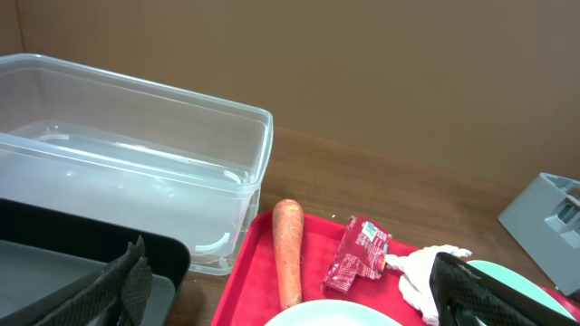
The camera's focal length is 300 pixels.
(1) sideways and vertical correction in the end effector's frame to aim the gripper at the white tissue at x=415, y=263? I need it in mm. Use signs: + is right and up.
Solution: (+136, -165)
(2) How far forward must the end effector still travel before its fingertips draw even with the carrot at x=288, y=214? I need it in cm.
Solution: 19.6
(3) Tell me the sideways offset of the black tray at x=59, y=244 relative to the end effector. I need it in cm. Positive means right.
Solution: -20.2
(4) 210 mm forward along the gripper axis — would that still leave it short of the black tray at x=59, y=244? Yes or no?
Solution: no
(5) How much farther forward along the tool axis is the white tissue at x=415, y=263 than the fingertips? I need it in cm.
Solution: 16.7
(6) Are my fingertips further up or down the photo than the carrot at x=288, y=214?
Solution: down
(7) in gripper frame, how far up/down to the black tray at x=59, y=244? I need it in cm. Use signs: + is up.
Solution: -10.4
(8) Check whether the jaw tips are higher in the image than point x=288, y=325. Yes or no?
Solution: yes
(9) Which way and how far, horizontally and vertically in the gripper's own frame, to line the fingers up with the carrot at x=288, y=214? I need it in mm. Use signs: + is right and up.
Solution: (-2, -120)
